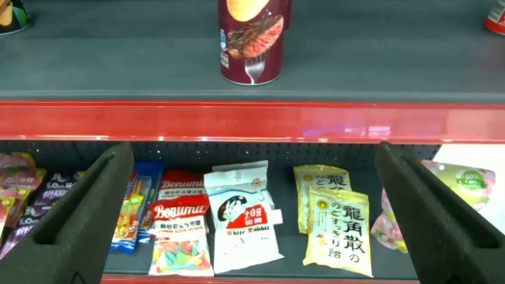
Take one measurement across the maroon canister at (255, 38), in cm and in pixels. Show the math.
True size ≈ 5.9 cm
Endpoints: (220, 38), (282, 38)
Size in pixels = 282 − 220 = 62 px
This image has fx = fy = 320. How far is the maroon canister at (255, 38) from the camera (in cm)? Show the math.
Depth = focal length × true size ÷ size in pixels = 320 × 5.9 ÷ 62 = 30.5 cm
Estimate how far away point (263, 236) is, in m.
0.637
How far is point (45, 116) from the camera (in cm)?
32.0
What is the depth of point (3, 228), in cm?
67.3
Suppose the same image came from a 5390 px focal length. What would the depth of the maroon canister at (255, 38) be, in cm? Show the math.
Depth = focal length × true size ÷ size in pixels = 5390 × 5.9 ÷ 62 = 512.9 cm
